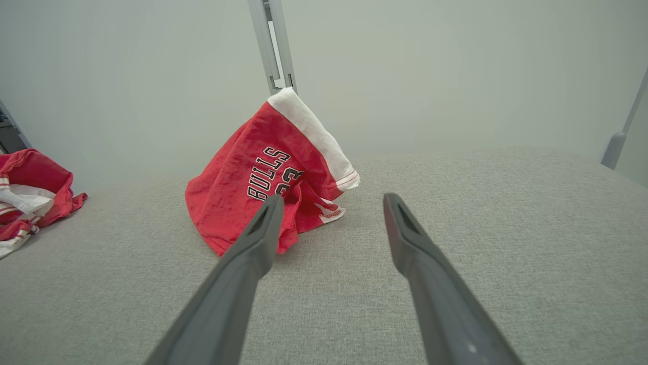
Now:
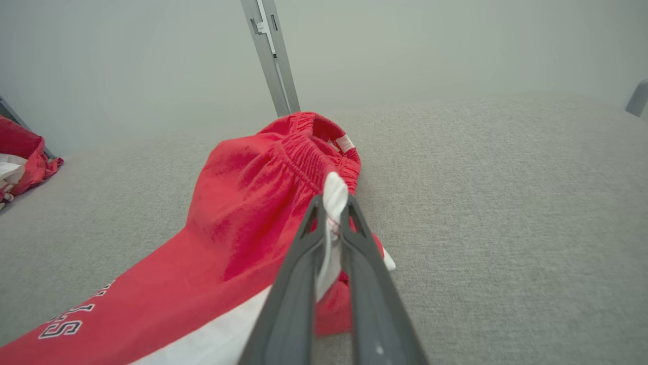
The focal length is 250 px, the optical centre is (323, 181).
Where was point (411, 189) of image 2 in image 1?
[427, 231]
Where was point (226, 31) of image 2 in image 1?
[246, 84]
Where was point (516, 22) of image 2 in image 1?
[500, 85]
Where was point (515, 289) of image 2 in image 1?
[524, 316]
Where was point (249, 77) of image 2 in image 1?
hidden
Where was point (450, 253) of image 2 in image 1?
[467, 286]
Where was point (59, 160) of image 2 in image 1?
[84, 195]
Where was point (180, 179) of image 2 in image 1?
hidden
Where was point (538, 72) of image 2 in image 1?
[522, 127]
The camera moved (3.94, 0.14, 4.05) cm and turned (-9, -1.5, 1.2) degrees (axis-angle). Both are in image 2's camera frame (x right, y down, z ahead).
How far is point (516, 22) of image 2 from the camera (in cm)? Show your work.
Same point in image 1: (500, 85)
Lens distortion: too large to triangulate
Depth ~ 56.3 cm
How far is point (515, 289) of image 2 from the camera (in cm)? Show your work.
Same point in image 1: (524, 316)
Lens distortion: too large to triangulate
Depth ~ 15.3 cm
